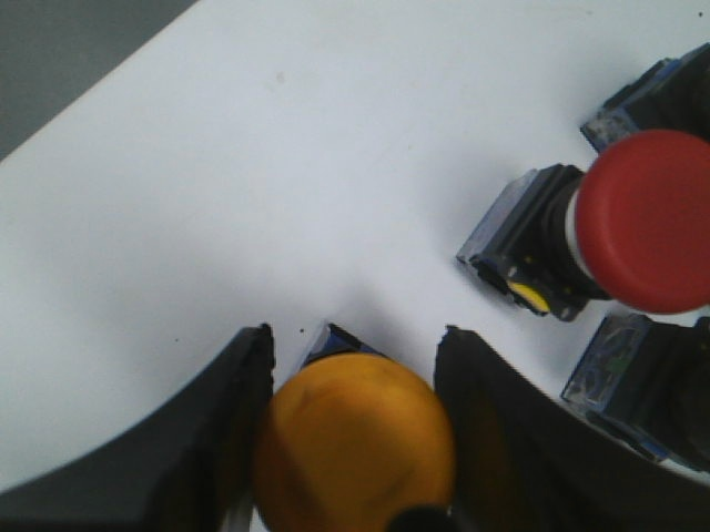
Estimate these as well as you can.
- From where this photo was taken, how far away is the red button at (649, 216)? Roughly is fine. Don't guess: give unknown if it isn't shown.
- About 4 inches
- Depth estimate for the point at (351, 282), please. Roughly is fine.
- About 7 inches
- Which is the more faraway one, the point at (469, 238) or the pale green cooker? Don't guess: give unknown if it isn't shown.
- unknown
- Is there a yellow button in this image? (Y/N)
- Y
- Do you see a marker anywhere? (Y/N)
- N
